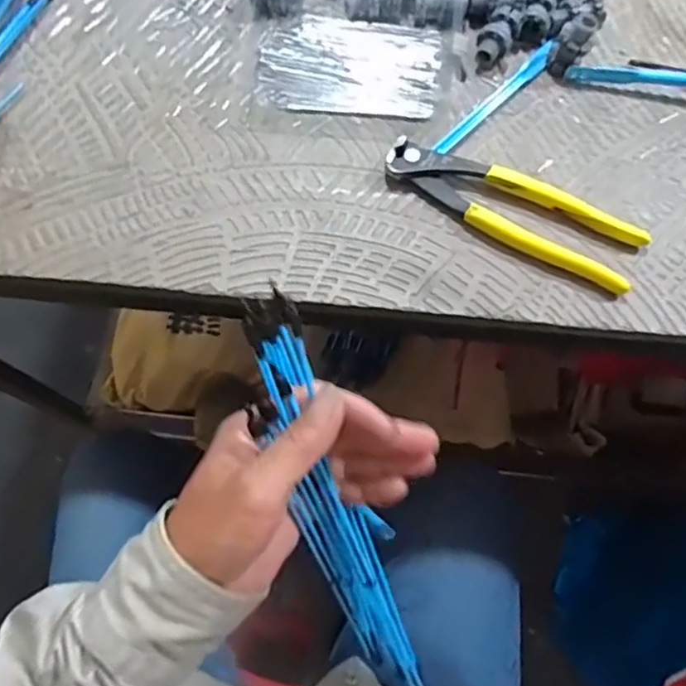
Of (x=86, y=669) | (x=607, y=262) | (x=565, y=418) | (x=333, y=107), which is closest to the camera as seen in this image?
(x=86, y=669)

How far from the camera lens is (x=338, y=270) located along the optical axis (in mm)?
383

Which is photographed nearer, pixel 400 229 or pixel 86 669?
pixel 86 669

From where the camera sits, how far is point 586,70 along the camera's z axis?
423mm

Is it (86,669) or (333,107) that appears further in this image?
(333,107)

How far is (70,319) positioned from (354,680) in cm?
92.3

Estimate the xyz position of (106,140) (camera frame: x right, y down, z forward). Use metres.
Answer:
(-0.160, -0.137, 0.414)

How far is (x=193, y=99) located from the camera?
426mm

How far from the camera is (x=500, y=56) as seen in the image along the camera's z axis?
426 mm

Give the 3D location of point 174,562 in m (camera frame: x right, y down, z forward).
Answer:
(-0.071, 0.093, 0.259)

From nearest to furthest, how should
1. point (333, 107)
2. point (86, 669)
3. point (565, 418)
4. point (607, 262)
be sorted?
point (86, 669) → point (607, 262) → point (333, 107) → point (565, 418)

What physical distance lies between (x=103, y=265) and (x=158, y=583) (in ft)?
0.674

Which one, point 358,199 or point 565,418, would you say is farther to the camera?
point 565,418

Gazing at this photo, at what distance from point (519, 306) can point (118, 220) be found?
0.257 m

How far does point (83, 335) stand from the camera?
119.3 centimetres

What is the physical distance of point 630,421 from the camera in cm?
92.9

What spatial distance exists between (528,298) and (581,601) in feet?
2.637

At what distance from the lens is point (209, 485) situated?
10.66 inches

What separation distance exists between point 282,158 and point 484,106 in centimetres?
14.4

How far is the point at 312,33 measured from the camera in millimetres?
441

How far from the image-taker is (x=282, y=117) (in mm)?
420

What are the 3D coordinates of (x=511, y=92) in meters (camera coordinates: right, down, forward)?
(0.116, -0.173, 0.428)

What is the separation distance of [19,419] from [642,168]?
3.380ft
